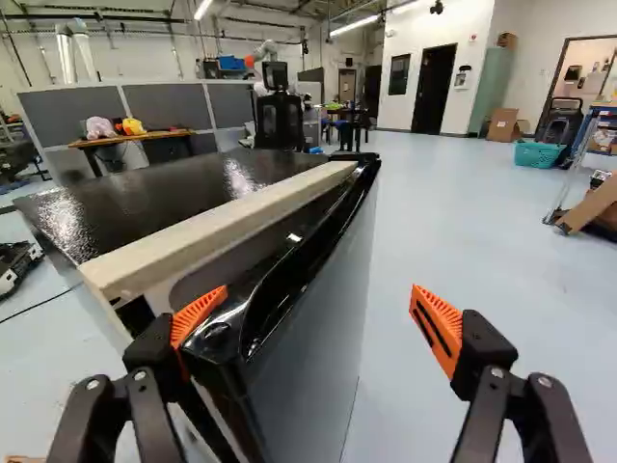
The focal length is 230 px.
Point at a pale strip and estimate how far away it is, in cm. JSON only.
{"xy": [223, 231], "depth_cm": 22.5}
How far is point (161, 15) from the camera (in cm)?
479.0
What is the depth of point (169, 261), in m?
0.186
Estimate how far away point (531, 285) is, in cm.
128.4
